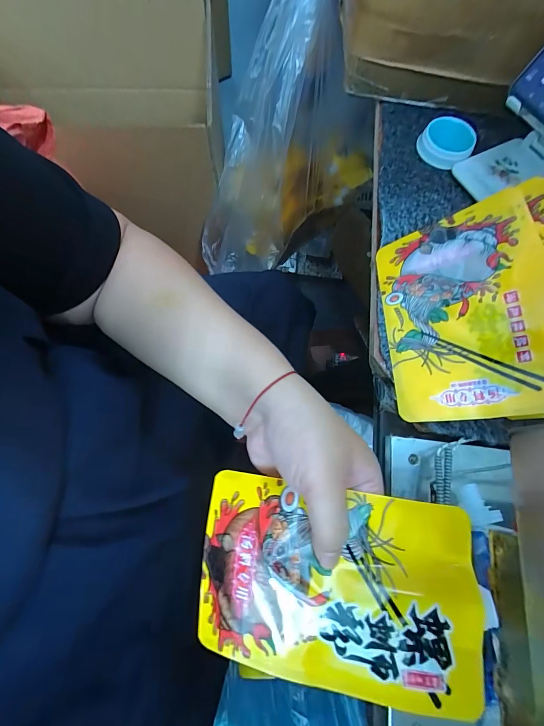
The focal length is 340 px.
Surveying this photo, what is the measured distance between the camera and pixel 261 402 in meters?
0.232

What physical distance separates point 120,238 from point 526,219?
343 millimetres

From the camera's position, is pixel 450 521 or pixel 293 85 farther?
pixel 293 85

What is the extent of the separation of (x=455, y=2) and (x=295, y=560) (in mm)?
506

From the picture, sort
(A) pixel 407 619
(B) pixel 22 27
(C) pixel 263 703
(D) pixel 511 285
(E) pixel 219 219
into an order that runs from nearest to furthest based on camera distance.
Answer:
(A) pixel 407 619
(D) pixel 511 285
(C) pixel 263 703
(E) pixel 219 219
(B) pixel 22 27

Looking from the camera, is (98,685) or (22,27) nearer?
(98,685)

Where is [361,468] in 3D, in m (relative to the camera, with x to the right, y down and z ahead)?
(0.061, 0.072, 0.231)

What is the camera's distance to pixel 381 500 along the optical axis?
8.97 inches

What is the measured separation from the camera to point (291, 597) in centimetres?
21.4

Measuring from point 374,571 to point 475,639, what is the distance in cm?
6.4

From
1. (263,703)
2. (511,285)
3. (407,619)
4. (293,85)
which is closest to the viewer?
(407,619)

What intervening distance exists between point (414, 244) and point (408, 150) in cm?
15.1

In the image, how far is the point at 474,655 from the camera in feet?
0.650

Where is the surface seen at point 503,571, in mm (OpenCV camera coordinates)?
(118, 107, 171)

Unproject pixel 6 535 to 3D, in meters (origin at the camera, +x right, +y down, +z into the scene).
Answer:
(-0.160, 0.104, 0.203)

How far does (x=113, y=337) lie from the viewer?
1.051 feet

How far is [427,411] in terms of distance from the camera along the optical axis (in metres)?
0.285

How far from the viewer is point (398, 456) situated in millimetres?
290

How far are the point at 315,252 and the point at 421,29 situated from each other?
73.8 cm

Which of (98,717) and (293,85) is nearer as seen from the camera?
(98,717)

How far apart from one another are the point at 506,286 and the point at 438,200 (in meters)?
0.147

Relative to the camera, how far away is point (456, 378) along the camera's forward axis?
28.8cm

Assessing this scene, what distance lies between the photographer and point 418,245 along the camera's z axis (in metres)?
0.316
